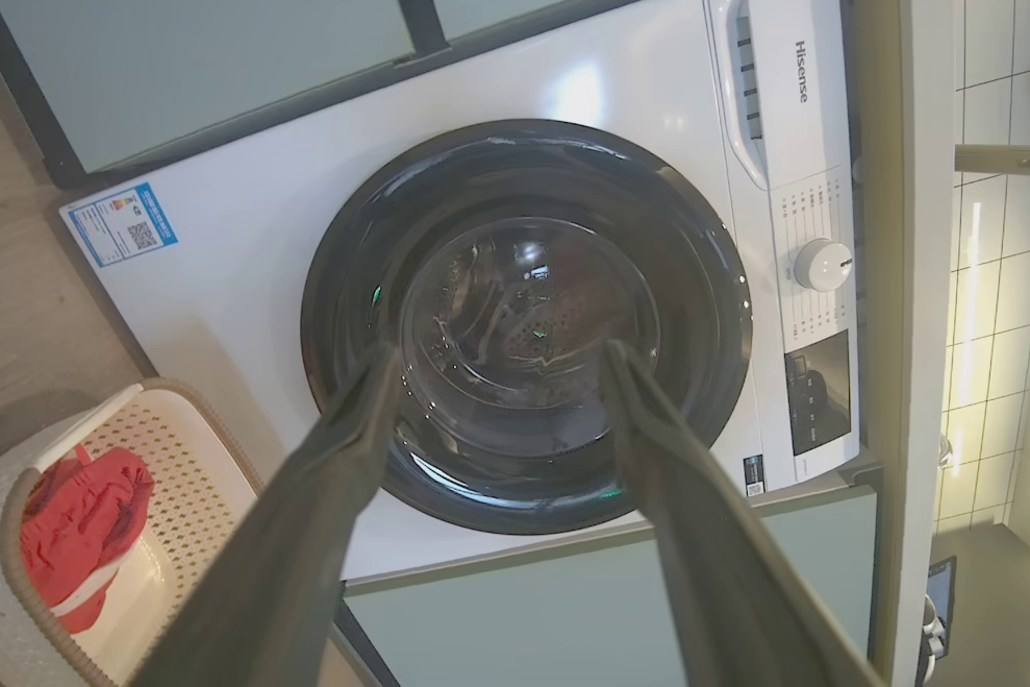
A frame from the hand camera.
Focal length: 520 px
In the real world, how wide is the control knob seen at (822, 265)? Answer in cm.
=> about 5.5 cm
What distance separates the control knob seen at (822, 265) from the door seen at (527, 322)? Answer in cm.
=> about 31.3 cm
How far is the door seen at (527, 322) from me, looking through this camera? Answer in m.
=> about 0.582 m
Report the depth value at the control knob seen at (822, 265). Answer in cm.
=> about 52.4 cm
